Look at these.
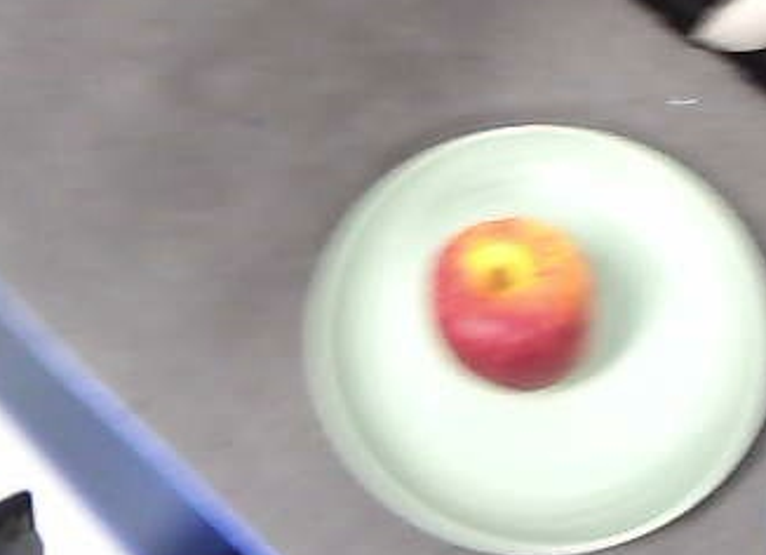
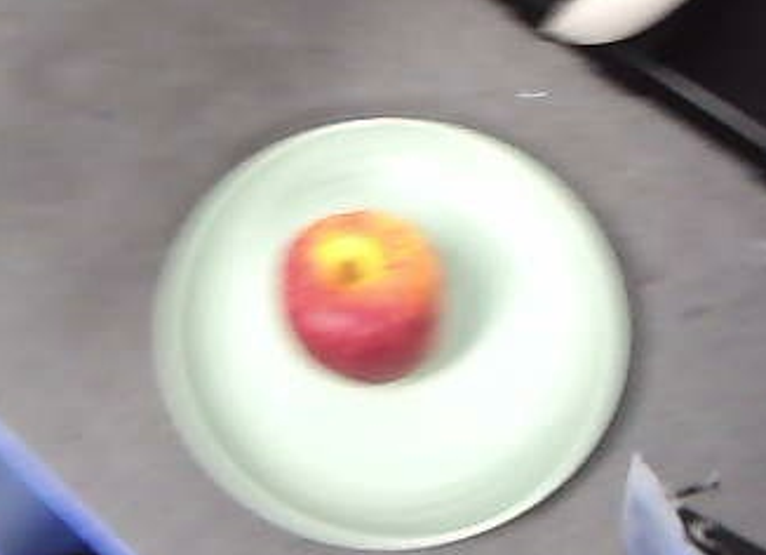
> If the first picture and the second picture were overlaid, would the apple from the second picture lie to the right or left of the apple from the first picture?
left
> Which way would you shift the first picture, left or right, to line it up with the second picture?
left
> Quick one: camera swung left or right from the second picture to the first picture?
left
